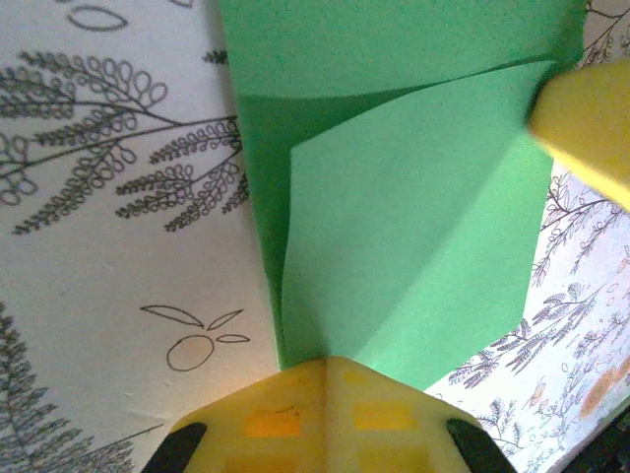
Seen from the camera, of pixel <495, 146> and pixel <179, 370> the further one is pixel <495, 146>.
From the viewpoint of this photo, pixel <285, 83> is 0.061 meters away.
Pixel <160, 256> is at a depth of 0.061 meters.
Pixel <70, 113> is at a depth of 0.048 meters.
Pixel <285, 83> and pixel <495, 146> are 0.061 meters apart.
